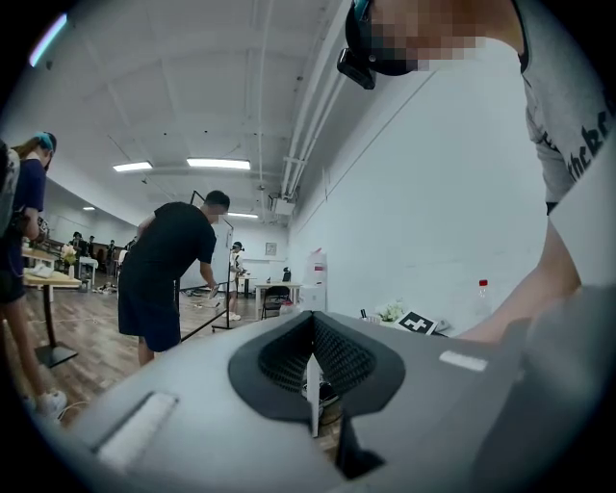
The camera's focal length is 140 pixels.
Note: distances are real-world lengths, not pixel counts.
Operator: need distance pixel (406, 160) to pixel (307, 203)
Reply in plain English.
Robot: Estimated: 2.53m.
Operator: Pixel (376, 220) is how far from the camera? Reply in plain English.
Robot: That's 1.05m.
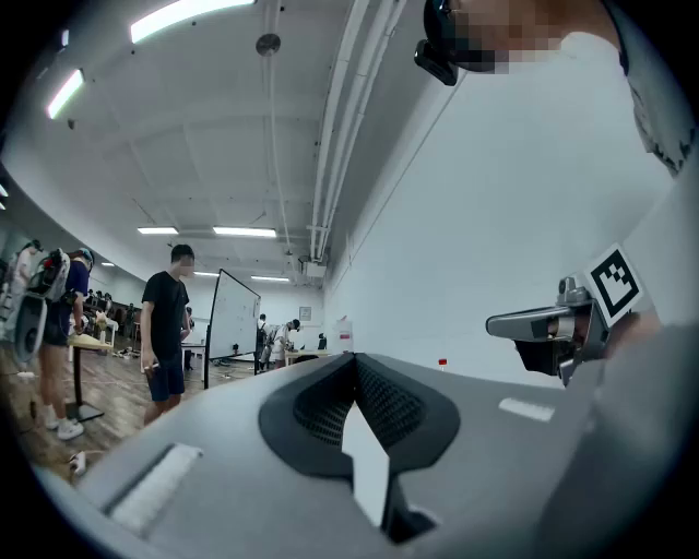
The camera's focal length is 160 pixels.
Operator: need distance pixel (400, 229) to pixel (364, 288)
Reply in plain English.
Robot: Estimated: 0.86m.
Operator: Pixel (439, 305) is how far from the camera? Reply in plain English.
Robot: That's 0.70m.
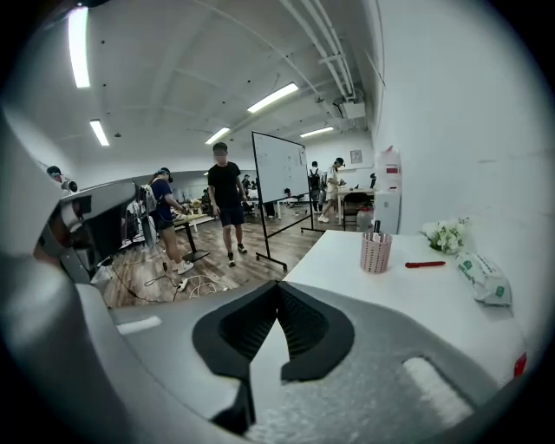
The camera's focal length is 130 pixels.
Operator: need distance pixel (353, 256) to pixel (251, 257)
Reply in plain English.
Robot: Estimated: 1.83m.
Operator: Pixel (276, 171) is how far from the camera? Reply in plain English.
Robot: That's 1.71m.
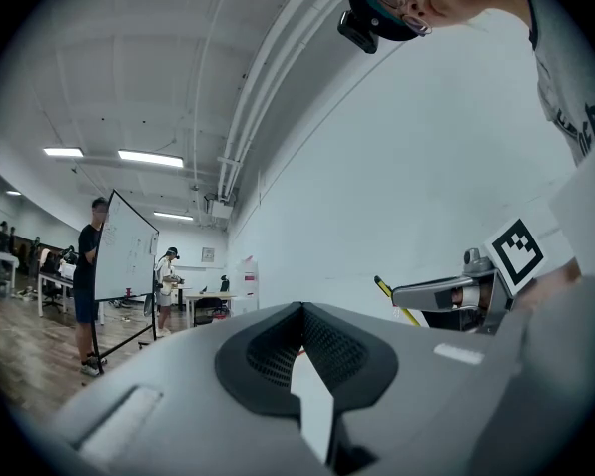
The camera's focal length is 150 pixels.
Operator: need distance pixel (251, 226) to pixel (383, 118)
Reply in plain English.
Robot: Estimated: 2.19m.
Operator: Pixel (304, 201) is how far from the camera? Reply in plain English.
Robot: That's 1.06m.
